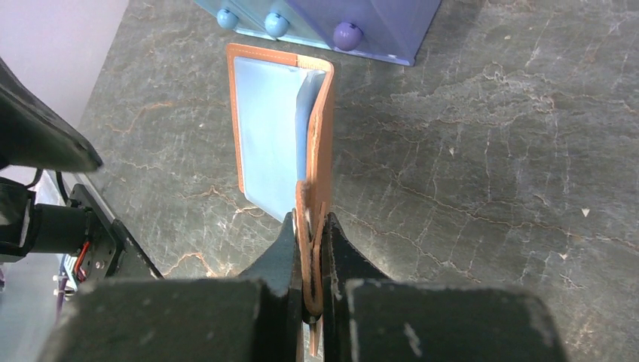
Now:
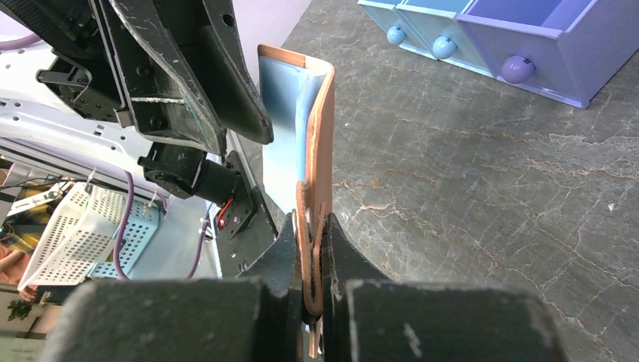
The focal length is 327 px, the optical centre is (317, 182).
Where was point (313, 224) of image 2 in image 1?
on the gripper
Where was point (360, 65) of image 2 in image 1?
[201, 58]
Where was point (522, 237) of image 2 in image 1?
[391, 199]
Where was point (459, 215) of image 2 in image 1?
[332, 193]
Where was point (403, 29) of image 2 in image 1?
[232, 11]
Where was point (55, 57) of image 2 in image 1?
out of view
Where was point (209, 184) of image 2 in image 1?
[50, 233]
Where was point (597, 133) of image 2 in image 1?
[426, 86]
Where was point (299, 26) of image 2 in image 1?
[124, 25]
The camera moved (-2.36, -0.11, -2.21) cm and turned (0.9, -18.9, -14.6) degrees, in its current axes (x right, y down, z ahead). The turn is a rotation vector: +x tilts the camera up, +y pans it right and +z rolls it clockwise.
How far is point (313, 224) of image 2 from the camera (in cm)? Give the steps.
In image 1: it moves with the camera, so can't triangulate
Estimated depth ≈ 11.7 cm
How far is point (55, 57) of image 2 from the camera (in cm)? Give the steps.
In image 1: out of view, so can't triangulate
Estimated depth ≈ 28.9 cm
